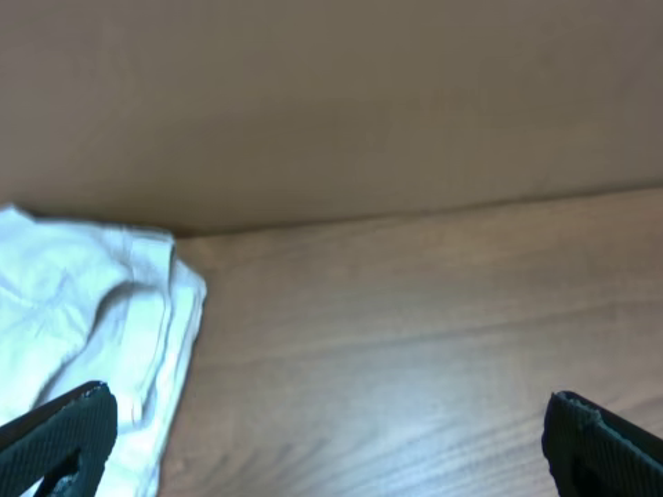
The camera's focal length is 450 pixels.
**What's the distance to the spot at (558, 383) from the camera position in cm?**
47.0 centimeters.

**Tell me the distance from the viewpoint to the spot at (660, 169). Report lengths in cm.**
57.5 centimeters.

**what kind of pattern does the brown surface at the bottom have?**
streaky wood grain

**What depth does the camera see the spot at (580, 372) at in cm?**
47.6 centimeters.

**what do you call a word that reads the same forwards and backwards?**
it's called a palindrome, like the word level.

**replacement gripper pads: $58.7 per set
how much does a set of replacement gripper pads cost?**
a set of replacement gripper pads costs $58.7.

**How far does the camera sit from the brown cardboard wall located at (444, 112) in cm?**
41.9 centimeters.

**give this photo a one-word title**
tabletop

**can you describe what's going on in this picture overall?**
a pale, folded piece of fabric lies on a brown wooden surface at the left, with a plain brown panel behind it. two dark gripper fingers poke in from the bottom corners, and the rest of the surface is empty with a soft shine on it.

